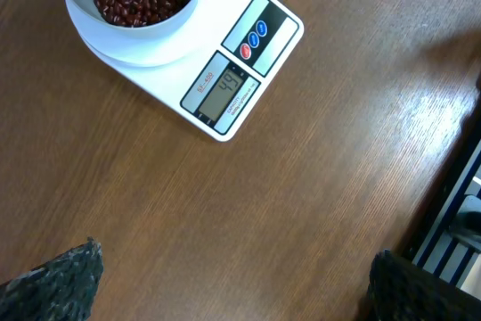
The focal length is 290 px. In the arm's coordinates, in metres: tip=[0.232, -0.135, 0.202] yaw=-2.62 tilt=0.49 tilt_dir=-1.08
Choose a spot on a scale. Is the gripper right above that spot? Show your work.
Scale: at (206, 68)
Spot straight below the gripper: (236, 200)
Error right in the image ~ -0.032 m
Error up in the image ~ 0.134 m
Image right, in the arm's axes = (cos(yaw), sin(yaw)) = (cos(-2.62), sin(-2.62)) = (-0.867, -0.498)
Image up, in the arm's axes = (-sin(yaw), cos(yaw)) = (0.498, -0.867)
Move = error right * image right + error up * image up = -0.032 * (-0.867, -0.498) + 0.134 * (0.498, -0.867) = (0.094, -0.100) m
New position = tip + move = (0.232, -0.135) + (0.094, -0.100) = (0.326, -0.235) m
Length of the move = sqrt(0.094**2 + (-0.100)**2) = 0.137 m
Lined up (within 0.02 m)? 0.137 >= 0.02, so no
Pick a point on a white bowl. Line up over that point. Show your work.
White bowl: at (164, 28)
Spot straight below the gripper: (236, 200)
Error right in the image ~ -0.060 m
Error up in the image ~ 0.146 m
Image right, in the arm's axes = (cos(yaw), sin(yaw)) = (cos(-2.62), sin(-2.62)) = (-0.867, -0.498)
Image up, in the arm's axes = (-sin(yaw), cos(yaw)) = (0.498, -0.867)
Move = error right * image right + error up * image up = -0.060 * (-0.867, -0.498) + 0.146 * (0.498, -0.867) = (0.125, -0.097) m
New position = tip + move = (0.232, -0.135) + (0.125, -0.097) = (0.357, -0.232) m
Length of the move = sqrt(0.125**2 + (-0.097)**2) = 0.158 m
Lined up to begin with (within 0.02 m)? 0.158 >= 0.02, so no
